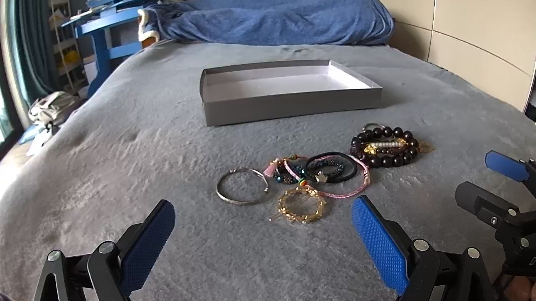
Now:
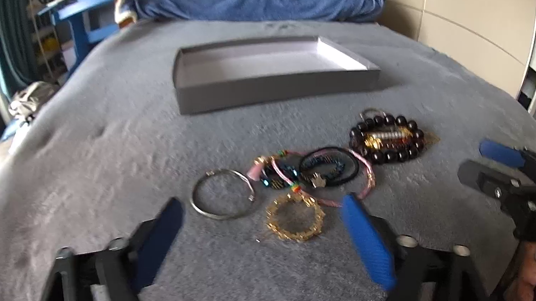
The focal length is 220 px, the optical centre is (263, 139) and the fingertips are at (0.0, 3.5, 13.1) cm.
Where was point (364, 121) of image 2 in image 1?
[364, 133]
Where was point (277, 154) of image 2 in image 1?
[289, 157]
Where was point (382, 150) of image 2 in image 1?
[378, 155]
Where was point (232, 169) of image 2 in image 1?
[251, 168]
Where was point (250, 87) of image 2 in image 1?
[266, 103]
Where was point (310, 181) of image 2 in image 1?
[314, 177]
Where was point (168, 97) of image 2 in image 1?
[194, 111]
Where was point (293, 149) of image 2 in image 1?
[302, 154]
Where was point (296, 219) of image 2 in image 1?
[302, 206]
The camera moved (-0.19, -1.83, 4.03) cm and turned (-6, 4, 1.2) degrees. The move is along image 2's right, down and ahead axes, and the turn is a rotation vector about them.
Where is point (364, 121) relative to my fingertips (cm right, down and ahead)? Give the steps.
Match in image 1: (364, 133)
Lens distortion: small
Corrected for the turn = (364, 133) rotated by (6, -4, -1.2) degrees = (346, 108)
Disparity in x = 346 - 364 = -18 px
Pixels from centre = 346 - 263 = 83 px
Depth = (focal length × move right - pixels from centre × move ahead) / disparity = (220 × (-0.19) - 83 × 4.03) / (-18) = (-41.8 - 334.49) / (-18) = -376.29 / (-18) = 20.9 cm
Right of the camera ≈ 10.4 cm
Down from the camera ≈ -1.9 cm
Offset = (right, down, depth) - fingertips = (10.4, -1.9, 20.9) - (0.0, 3.5, 13.1) = (10.4, -5.4, 7.8) cm
Between the fingers? no
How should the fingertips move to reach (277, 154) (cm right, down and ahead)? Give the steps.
Match in image 1: (289, 157)
Lens distortion: small
Corrected for the turn = (289, 157) rotated by (6, -4, -1.2) degrees = (274, 133)
Disparity in y = 133 - 154 = -21 px
Pixels from centre = 133 - 139 = -6 px
Depth = (focal length × move down - pixels from centre × move ahead) / disparity = (220 × (-1.83) - (-6) × 4.03) / (-21) = (-402.6 - (-24.18)) / (-21) = -378.42 / (-21) = 18.0 cm
Right of the camera = (x - centre x) × depth / focal length = (277 - 263) × 18.0 / 220 = 1.1 cm
Down from the camera = (y - centre y) × depth / focal length = (154 - 139) × 18.0 / 220 = 1.2 cm
Offset = (right, down, depth) - fingertips = (1.1, 1.2, 18.0) - (0.0, 3.5, 13.1) = (1.1, -2.3, 4.9) cm
Between the fingers? no
